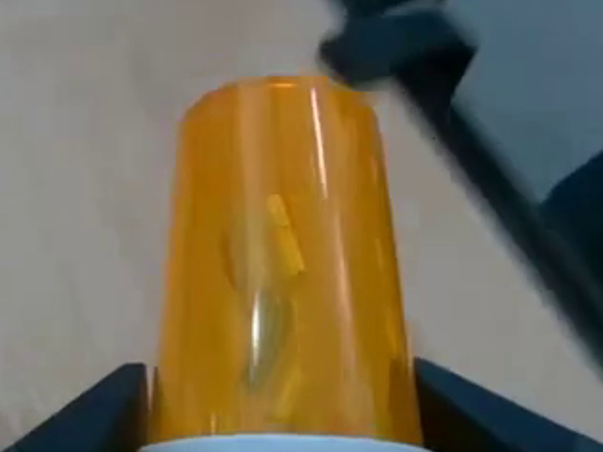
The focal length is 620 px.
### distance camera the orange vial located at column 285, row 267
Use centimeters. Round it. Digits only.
9

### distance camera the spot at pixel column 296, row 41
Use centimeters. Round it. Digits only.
23

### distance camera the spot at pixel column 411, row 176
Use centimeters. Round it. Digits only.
21

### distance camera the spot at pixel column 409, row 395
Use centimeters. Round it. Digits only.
9

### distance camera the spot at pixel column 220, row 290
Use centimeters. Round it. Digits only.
9

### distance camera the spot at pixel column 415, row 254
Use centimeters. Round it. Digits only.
19

